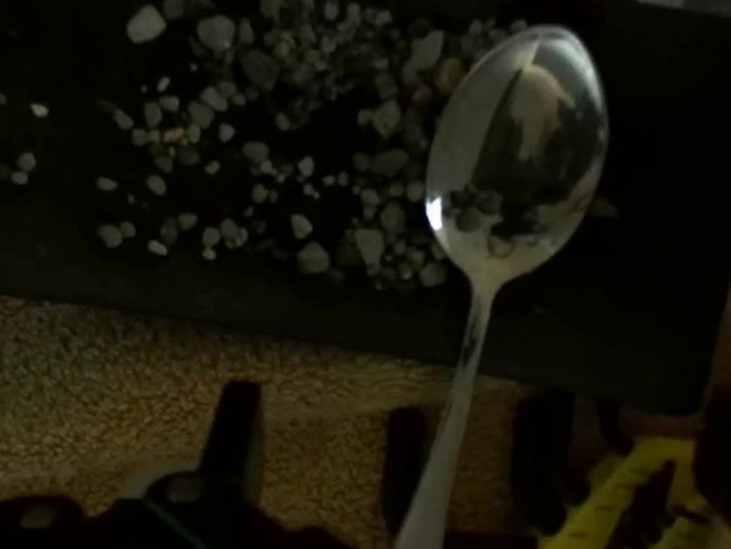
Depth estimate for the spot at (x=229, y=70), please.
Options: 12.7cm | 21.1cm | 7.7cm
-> 21.1cm
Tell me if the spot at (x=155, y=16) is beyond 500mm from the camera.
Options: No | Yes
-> No
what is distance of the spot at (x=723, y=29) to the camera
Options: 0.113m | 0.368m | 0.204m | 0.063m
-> 0.204m
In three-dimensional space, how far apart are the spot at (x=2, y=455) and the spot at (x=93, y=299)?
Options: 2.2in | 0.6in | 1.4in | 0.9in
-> 2.2in
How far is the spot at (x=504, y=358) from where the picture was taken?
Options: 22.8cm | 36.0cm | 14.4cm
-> 22.8cm
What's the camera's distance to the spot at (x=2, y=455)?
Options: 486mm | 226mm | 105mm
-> 226mm
